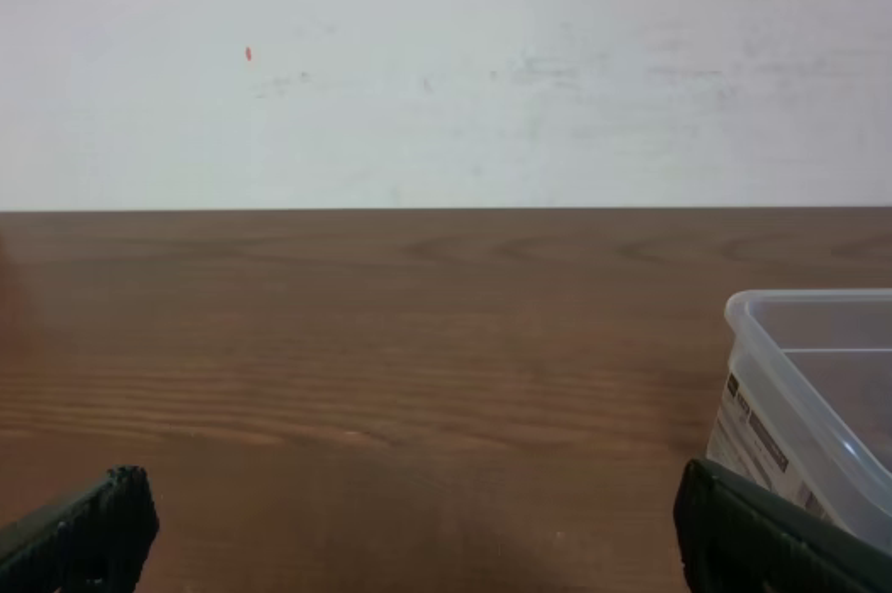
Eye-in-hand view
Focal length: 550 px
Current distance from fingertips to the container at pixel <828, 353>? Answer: 0.286 m.
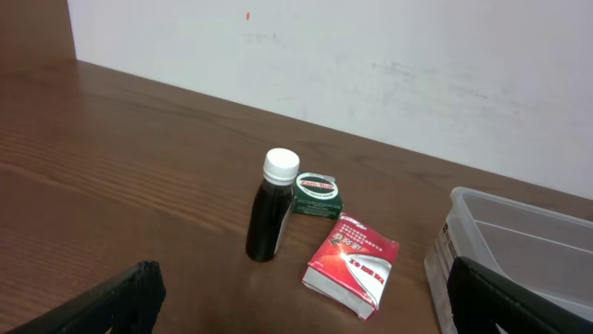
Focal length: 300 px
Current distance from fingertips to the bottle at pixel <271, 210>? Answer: 0.173 m.
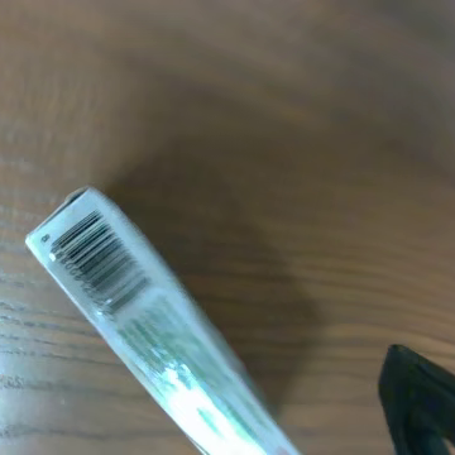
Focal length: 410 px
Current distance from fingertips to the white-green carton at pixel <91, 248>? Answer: 0.042 m.
